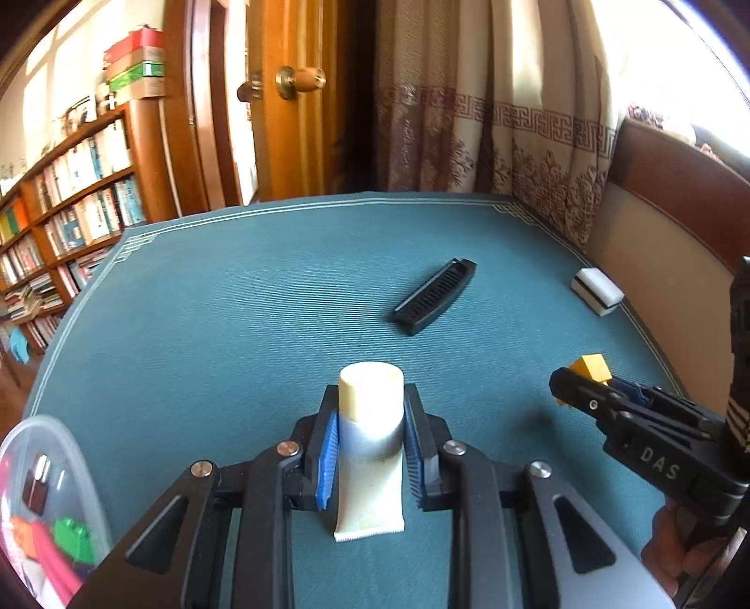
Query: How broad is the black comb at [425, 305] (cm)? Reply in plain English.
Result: A gripper closing on the black comb at [425, 305] needs an opening of about 2.9 cm.
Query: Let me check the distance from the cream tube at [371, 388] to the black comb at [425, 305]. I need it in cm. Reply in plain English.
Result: The actual distance between the cream tube at [371, 388] and the black comb at [425, 305] is close to 14.2 cm.
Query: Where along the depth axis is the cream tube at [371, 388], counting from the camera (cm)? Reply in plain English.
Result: Relative to the camera, the cream tube at [371, 388] sits at a depth of 10.0 cm.
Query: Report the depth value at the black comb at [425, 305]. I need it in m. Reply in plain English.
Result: The range from the camera to the black comb at [425, 305] is 0.230 m.
